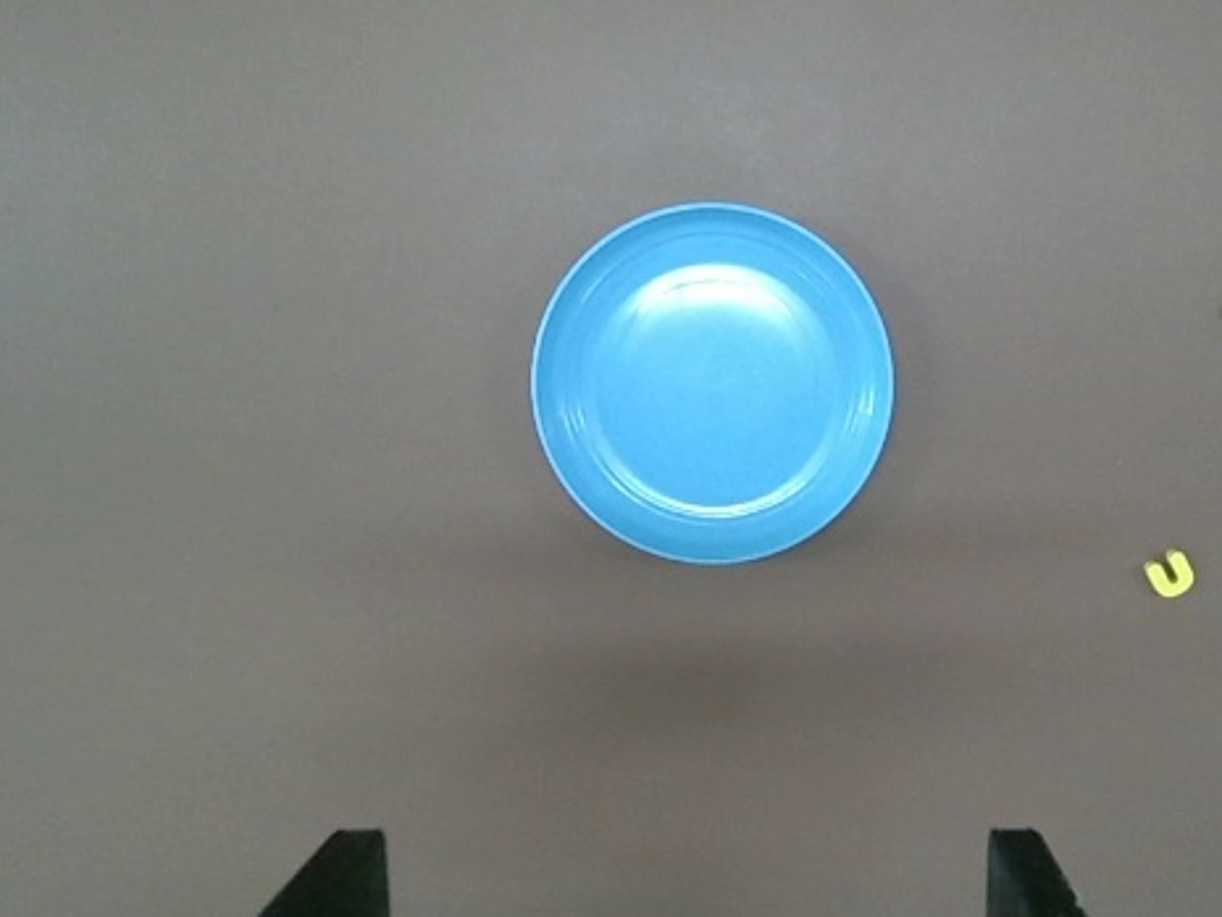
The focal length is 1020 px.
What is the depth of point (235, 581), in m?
0.597
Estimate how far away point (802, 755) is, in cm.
61.3
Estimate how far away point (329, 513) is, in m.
0.591
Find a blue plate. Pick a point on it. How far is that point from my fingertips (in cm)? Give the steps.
Where the fingertips would meet: pixel (690, 851), depth ≈ 16.4 cm
Blue plate: pixel (713, 356), depth ≈ 57.3 cm
Forward = object depth - fingertip depth = 57.3 - 16.4 = 40.9 cm
Right of the fingertips ≈ -1.3 cm
Down from the fingertips ≈ -12.4 cm
Total distance = sqrt(forward^2 + right^2 + down^2) = sqrt(40.9^2 + (-1.3)^2 + (-12.4)^2) = 42.8 cm
